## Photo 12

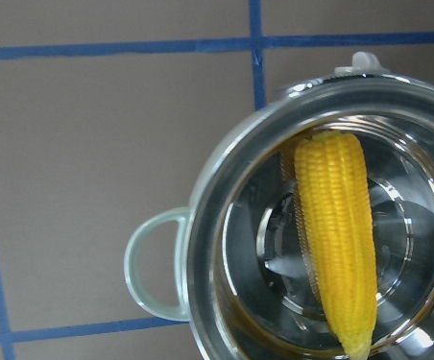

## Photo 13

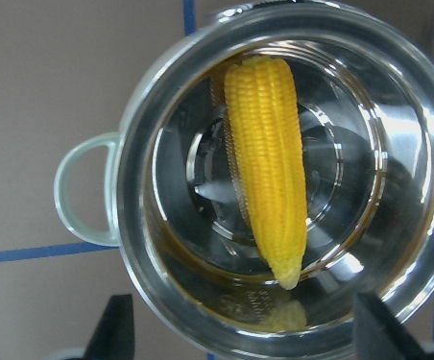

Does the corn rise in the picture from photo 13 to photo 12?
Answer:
no
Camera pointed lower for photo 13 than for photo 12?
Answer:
yes
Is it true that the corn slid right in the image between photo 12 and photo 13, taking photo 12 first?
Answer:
no
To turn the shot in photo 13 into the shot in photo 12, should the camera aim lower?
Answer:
no
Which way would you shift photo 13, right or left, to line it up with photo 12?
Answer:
right
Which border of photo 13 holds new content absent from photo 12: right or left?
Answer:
right
